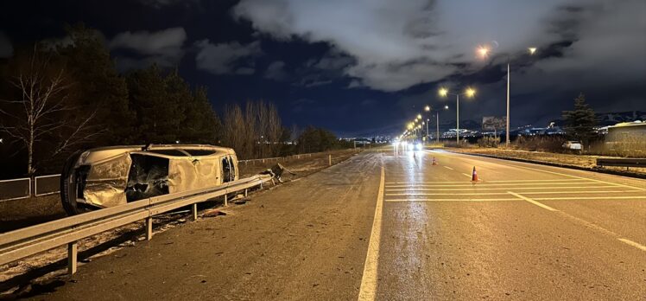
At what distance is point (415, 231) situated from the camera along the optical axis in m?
7.97

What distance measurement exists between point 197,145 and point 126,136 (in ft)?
75.9

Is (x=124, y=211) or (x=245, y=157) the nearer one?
(x=124, y=211)

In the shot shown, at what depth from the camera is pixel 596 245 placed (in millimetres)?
6641

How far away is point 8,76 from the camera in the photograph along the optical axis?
20422 millimetres

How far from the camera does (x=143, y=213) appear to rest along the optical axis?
25.0 ft

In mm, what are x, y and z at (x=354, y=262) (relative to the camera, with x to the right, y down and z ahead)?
(449, 1592, 5918)

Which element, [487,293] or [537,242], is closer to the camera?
[487,293]

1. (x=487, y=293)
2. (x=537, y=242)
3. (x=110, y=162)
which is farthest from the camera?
(x=110, y=162)

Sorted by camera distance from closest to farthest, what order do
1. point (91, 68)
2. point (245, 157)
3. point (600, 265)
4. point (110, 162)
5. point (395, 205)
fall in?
point (600, 265) → point (110, 162) → point (395, 205) → point (91, 68) → point (245, 157)

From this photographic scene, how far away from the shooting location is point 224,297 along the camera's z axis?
4.63m

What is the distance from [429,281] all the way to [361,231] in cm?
306

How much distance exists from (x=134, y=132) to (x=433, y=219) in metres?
29.4

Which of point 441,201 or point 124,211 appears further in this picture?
point 441,201

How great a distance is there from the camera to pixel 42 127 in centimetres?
2102

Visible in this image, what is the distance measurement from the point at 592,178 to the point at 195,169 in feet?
55.0

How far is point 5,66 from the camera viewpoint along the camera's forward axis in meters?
21.2

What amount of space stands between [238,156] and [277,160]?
36.4 ft

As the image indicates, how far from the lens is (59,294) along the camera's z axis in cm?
483

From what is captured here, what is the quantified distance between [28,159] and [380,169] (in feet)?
64.3

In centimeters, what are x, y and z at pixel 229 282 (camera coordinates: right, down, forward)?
(-116, 163, 515)

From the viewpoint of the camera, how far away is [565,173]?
21141mm

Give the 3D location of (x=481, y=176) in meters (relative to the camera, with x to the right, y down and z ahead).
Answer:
(7.57, 1.26, 19.86)
